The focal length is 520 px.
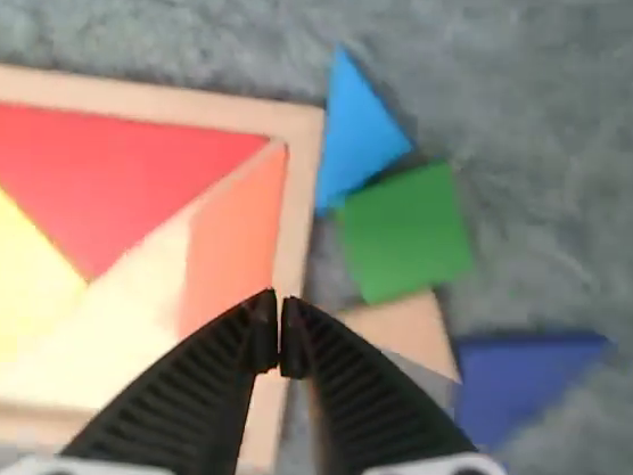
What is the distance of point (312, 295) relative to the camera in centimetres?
17.2

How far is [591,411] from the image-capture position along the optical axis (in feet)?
0.600

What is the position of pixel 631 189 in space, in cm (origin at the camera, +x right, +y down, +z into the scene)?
(9.6, -1.5, 16.1)

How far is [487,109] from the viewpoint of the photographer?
154 millimetres

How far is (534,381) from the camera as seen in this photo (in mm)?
176

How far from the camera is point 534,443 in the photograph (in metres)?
0.186

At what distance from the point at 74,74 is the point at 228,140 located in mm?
50

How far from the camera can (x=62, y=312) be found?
0.529 ft

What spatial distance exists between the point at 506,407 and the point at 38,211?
162 mm

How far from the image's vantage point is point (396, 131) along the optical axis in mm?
150

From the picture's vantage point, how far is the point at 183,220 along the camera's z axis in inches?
6.11

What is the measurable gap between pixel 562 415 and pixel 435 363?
5.1 cm

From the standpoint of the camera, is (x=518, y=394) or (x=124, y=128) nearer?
(x=124, y=128)

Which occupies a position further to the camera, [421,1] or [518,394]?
[518,394]

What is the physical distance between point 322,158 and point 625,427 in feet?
0.466

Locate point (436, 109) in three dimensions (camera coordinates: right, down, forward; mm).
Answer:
(36, -38, 154)
